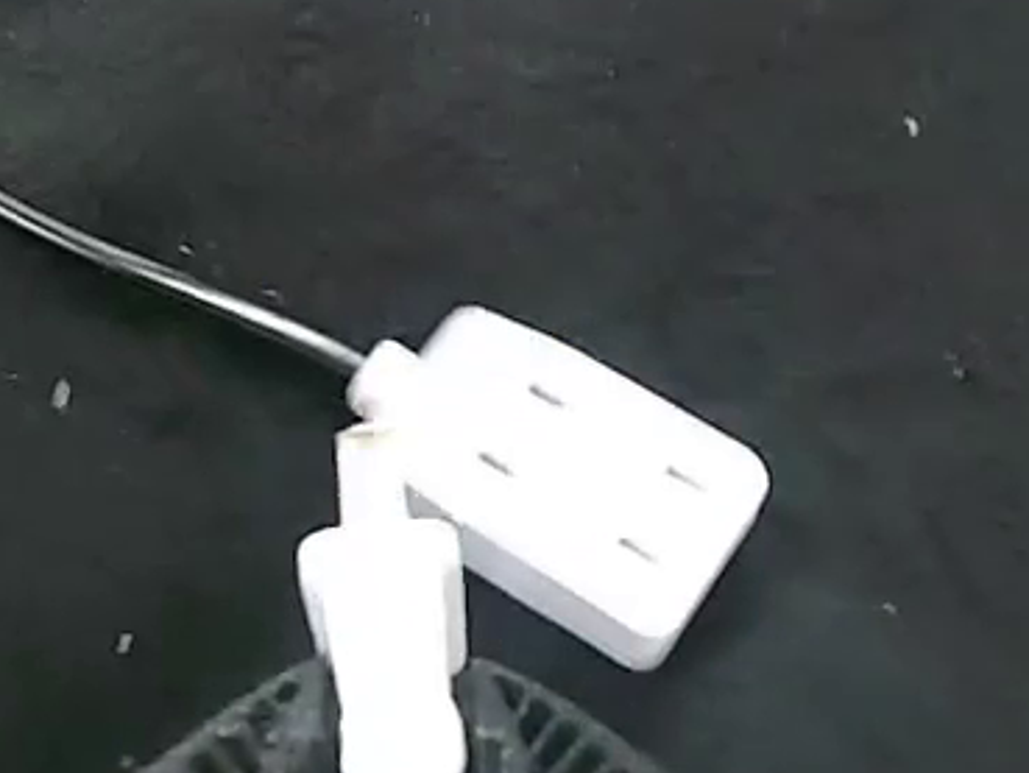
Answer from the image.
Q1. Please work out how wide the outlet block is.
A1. about 3.2 centimeters

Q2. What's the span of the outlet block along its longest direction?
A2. about 5.7 centimeters

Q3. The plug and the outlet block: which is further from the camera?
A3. the outlet block

